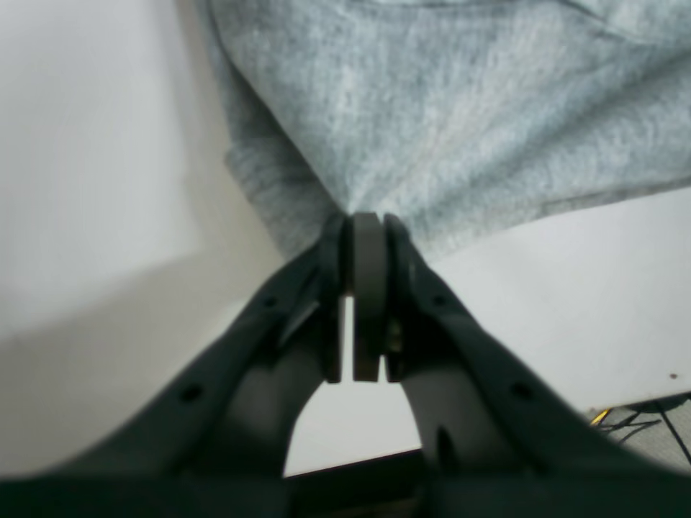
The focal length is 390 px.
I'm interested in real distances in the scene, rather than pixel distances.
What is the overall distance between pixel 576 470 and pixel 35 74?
239 millimetres

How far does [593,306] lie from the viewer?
0.160 metres

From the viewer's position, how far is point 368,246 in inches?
3.86

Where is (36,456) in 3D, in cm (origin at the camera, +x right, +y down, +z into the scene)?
(-17.4, 11.2, 22.3)

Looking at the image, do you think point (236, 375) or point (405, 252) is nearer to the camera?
point (236, 375)

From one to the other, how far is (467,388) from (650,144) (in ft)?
0.397

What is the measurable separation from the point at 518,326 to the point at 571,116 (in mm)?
85

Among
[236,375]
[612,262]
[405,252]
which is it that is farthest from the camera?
[612,262]

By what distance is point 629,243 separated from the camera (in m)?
0.155

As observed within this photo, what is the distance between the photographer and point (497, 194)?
0.136 meters

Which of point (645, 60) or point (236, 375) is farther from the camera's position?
point (645, 60)

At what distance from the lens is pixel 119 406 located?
20.5 centimetres

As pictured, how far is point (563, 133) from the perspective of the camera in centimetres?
13.4

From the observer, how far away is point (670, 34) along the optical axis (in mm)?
133

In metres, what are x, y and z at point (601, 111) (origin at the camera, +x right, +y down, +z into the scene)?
(0.089, -0.051, 0.132)

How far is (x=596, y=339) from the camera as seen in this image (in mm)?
162

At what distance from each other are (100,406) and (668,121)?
0.280 metres

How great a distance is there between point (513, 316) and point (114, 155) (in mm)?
190

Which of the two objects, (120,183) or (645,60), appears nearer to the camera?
(645,60)

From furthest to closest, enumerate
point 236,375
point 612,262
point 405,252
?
point 612,262 → point 405,252 → point 236,375

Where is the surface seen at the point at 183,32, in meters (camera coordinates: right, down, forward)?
(-0.066, -0.093, 0.162)

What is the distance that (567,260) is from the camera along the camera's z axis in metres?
0.159

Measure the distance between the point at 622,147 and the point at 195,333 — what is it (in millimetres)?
191
